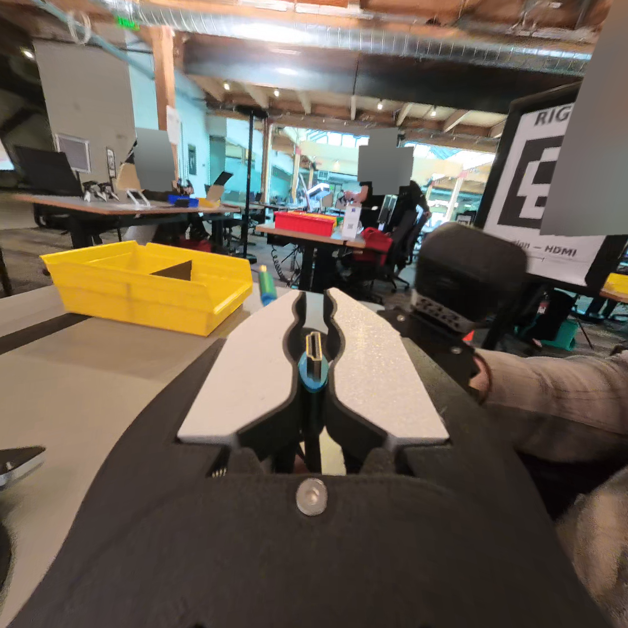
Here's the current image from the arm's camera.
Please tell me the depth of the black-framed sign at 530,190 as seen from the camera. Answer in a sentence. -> From the viewpoint of this photo, the black-framed sign at 530,190 is 49.2cm away.
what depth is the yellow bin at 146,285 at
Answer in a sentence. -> The distance between the lens and the yellow bin at 146,285 is 43.1cm.
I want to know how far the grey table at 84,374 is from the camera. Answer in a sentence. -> The grey table at 84,374 has a depth from the camera of 34.7cm.
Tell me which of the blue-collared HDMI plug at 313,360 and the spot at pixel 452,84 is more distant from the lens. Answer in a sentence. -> From the camera's viewpoint, the farther of the blue-collared HDMI plug at 313,360 and the spot at pixel 452,84 is the spot at pixel 452,84.
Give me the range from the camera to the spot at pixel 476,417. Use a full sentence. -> The distance from the camera to the spot at pixel 476,417 comes out to 6.7cm.
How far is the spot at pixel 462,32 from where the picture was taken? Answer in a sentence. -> The spot at pixel 462,32 has a depth from the camera of 276.0cm.
